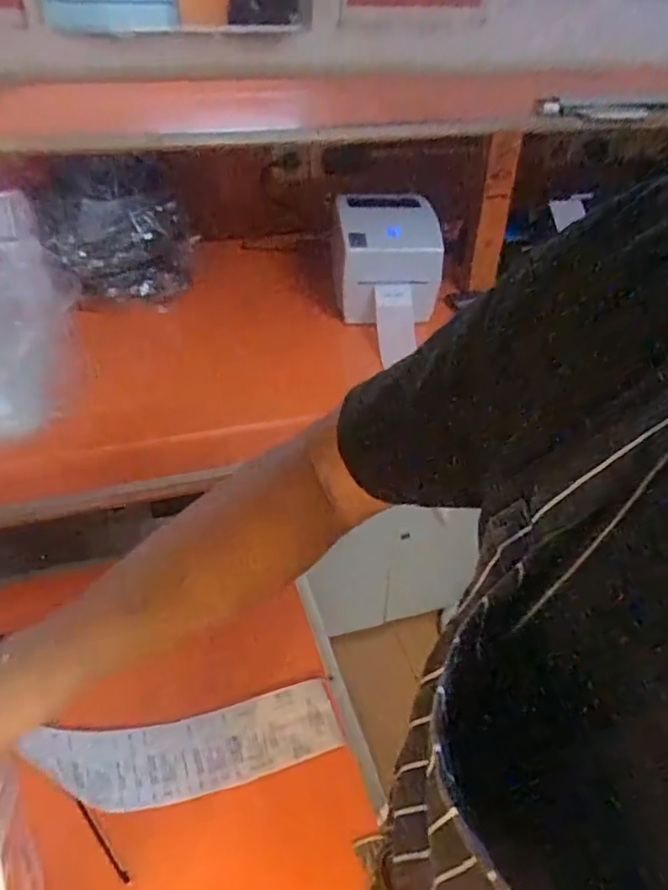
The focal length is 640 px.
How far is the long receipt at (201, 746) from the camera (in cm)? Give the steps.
Endpoints: (29, 763), (334, 710)
Physical size ≈ 29.8 cm
Size in pixels = √((334 − 29)² + (763 − 710)²) = 310 px
Depth = focal length × physical size ÷ size in pixels = 640 × 29.8 ÷ 310 = 61.5 cm
